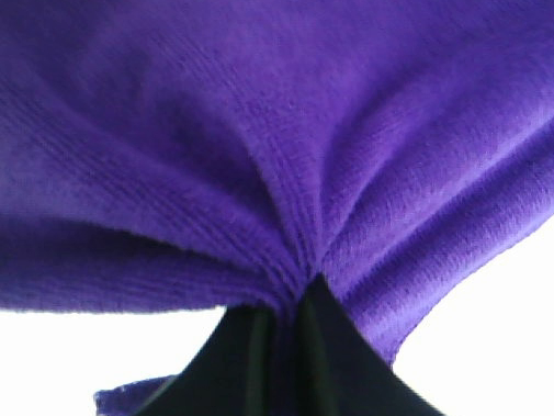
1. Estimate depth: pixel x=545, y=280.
9.3 in
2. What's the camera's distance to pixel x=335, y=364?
3.3 in
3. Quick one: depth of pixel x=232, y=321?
3.8 in
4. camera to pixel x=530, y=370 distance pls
9.6 in
